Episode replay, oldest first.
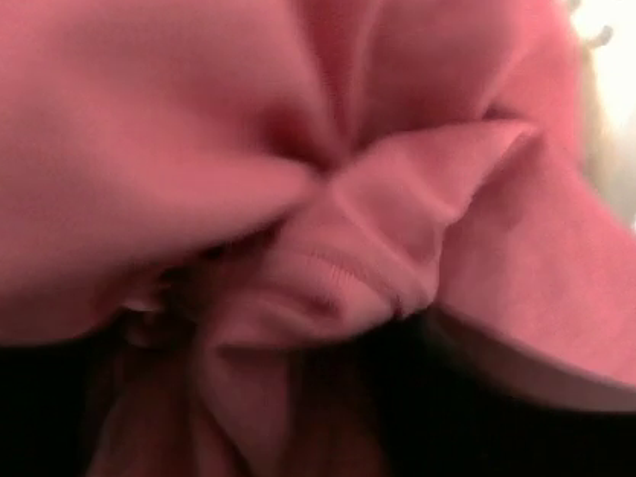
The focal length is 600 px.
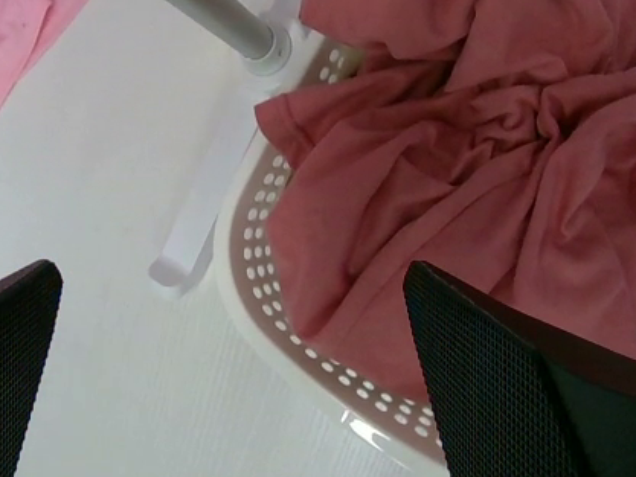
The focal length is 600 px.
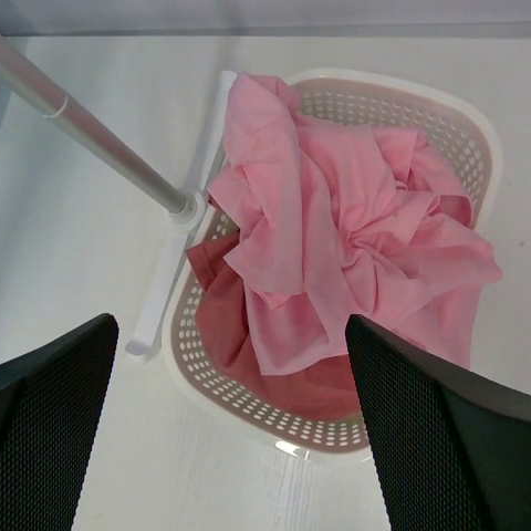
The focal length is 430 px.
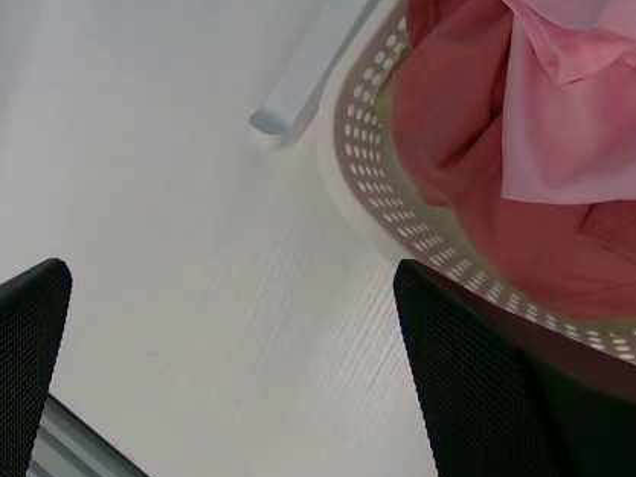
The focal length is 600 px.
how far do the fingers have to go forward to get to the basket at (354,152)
164 millimeters
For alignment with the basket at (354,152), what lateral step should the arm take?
70 millimeters to the right
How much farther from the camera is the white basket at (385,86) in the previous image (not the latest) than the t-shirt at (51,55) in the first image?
323 millimeters
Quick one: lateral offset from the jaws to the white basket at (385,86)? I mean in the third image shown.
141 millimeters to the right
